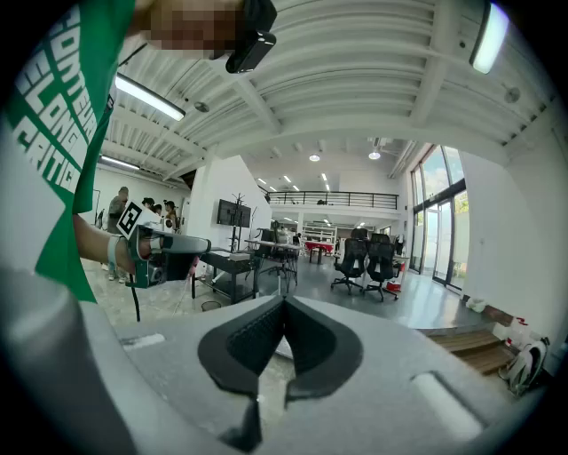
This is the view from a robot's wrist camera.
- How much distance separates the camera from the spot at pixel (315, 219) in feet? Just the number.
= 24.8
- Is the dark wheeled table at (229, 265) at less than 10 feet from the camera? Answer yes or no.
= Yes
- depth of the spot at pixel (292, 274)
Report lengths in feet. Just the number.
= 10.2
